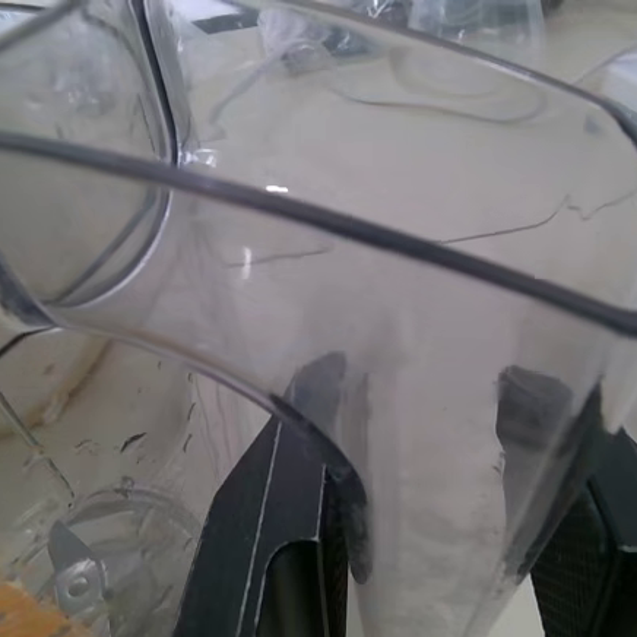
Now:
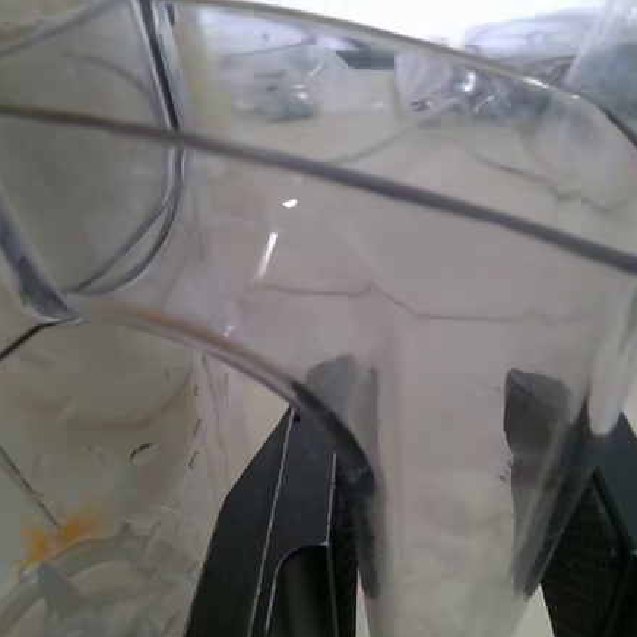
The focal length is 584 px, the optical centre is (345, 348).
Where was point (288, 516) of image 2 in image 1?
on the gripper
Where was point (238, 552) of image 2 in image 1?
on the gripper
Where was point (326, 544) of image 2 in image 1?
on the gripper
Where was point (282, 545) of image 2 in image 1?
on the gripper
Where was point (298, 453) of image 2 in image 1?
on the gripper
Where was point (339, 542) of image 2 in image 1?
on the gripper
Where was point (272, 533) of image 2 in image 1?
on the gripper
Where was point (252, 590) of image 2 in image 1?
on the gripper
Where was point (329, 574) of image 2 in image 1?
on the gripper
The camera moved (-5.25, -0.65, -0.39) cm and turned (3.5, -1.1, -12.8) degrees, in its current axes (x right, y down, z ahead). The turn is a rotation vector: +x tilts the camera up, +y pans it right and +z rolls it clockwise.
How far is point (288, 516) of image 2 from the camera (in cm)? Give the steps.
Match in image 1: it moves with the camera, so can't triangulate
Depth by eye ≈ 6.4 cm
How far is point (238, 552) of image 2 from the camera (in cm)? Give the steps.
Match in image 1: it moves with the camera, so can't triangulate
Depth by eye ≈ 6.1 cm
